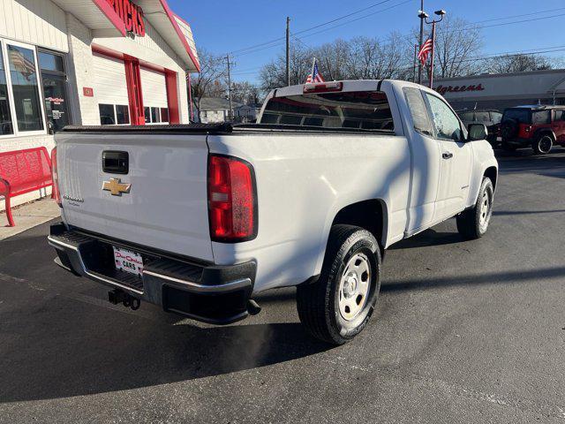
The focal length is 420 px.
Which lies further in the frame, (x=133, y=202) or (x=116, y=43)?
(x=116, y=43)

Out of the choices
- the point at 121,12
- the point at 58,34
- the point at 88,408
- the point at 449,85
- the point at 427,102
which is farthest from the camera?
the point at 449,85

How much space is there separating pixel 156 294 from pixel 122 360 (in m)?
0.90

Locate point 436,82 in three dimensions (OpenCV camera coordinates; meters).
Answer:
(15.42, -12.95, 42.16)

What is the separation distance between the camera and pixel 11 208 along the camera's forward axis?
25.9ft

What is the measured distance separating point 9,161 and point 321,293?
6874mm

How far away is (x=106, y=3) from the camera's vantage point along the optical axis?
10156 millimetres

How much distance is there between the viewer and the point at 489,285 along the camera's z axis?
14.1 feet

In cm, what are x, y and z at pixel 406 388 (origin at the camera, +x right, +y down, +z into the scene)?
(79, 112, 268)

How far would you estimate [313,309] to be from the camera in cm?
292

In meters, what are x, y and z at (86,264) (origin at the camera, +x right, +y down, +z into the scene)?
(-1.38, 0.37, 2.96)

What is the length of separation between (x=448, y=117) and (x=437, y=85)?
1627 inches

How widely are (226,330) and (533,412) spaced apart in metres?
2.17

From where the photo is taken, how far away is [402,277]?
179 inches

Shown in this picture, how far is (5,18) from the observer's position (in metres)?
7.93

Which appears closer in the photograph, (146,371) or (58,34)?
(146,371)

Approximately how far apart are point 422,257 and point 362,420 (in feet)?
10.2

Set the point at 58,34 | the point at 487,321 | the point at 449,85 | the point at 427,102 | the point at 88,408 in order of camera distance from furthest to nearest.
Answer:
1. the point at 449,85
2. the point at 58,34
3. the point at 427,102
4. the point at 487,321
5. the point at 88,408

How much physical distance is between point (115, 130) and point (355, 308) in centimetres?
220

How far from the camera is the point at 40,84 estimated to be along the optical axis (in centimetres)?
913

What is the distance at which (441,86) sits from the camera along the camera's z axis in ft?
137

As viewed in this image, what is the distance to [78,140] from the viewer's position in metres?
2.99

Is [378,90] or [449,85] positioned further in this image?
[449,85]
